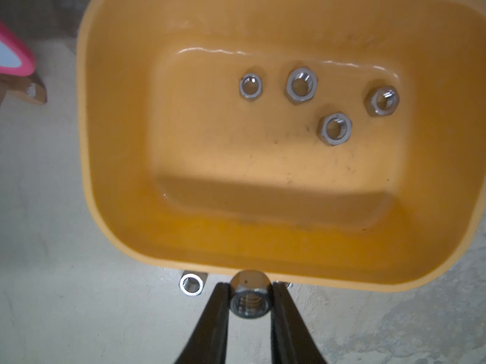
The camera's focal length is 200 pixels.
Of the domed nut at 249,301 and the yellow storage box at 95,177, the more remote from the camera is the yellow storage box.
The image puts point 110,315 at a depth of 9.3in.
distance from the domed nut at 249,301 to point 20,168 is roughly 10.4in
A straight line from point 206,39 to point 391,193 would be 8.2in long.
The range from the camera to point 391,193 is 7.3in.
